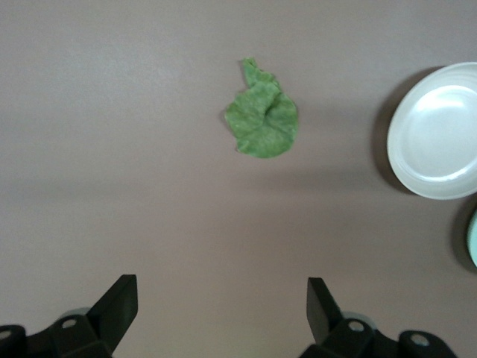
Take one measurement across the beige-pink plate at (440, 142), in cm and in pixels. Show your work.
Actual size ~ 18.8 cm
Edge pixels: (431, 73), (431, 198)
Apparent size = 198 - 73 = 125 px
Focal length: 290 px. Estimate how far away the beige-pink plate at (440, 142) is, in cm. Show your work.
Distance = focal length * actual size / apparent size = 290 * 18.8 / 125 = 43.6 cm
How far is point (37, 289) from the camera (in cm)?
50.9
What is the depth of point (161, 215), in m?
0.47
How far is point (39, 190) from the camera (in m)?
0.46
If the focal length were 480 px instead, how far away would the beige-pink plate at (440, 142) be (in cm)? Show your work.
Distance = focal length * actual size / apparent size = 480 * 18.8 / 125 = 72.2 cm
